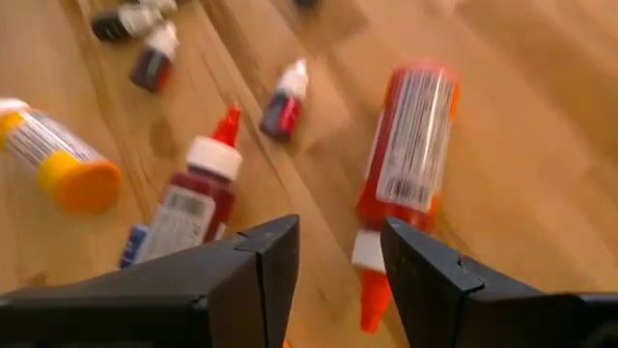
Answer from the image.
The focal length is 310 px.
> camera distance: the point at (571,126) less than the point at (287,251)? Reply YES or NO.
NO
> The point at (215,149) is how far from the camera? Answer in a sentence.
Along the camera's viewing axis, the point at (215,149) is 6.3 inches out.
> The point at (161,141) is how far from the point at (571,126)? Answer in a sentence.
The direct distance between the point at (571,126) and the point at (161,141) works out to 9.2 inches.
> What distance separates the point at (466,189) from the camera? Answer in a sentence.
In camera coordinates, the point at (466,189) has a depth of 6.1 inches.
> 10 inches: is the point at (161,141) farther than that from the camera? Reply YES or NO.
NO
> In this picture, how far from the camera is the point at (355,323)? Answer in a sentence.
By my estimate, the point at (355,323) is 5.9 inches from the camera.
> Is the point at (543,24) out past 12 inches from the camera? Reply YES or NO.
NO
